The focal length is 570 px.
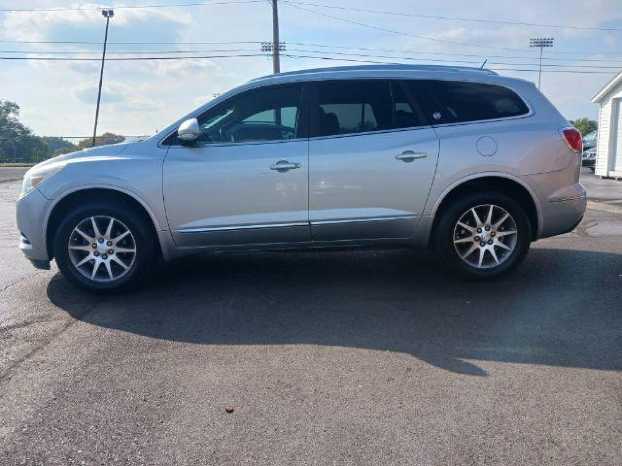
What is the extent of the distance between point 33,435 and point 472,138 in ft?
13.5

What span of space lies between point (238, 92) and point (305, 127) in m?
0.72

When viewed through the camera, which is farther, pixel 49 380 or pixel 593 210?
pixel 593 210

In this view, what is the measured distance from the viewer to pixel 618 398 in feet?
10.4

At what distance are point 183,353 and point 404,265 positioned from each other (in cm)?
296

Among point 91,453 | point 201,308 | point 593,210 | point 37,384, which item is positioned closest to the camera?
point 91,453

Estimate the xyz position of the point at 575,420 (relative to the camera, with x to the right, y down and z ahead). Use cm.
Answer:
(139, 98, 297)

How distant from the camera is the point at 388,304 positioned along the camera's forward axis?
4.88m

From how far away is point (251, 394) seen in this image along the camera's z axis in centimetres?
332

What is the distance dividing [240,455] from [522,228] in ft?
11.8

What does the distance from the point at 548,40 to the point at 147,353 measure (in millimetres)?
78478

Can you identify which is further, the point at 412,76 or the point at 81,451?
the point at 412,76

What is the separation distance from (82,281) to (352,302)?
2.49 m

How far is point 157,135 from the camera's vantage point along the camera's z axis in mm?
5242

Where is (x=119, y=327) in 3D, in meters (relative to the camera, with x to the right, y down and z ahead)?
(-1.52, 0.75, 4.51)

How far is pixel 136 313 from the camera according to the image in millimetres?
4840

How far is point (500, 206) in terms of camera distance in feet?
17.1

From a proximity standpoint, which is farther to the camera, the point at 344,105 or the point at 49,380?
the point at 344,105

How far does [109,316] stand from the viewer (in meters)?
4.77

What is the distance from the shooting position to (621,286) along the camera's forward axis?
5.27 metres

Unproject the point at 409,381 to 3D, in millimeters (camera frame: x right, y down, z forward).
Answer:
(598, 902, 3439)

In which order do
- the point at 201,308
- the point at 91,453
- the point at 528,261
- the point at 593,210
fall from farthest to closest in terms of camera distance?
the point at 593,210 > the point at 528,261 > the point at 201,308 > the point at 91,453

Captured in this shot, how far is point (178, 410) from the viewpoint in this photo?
317 centimetres
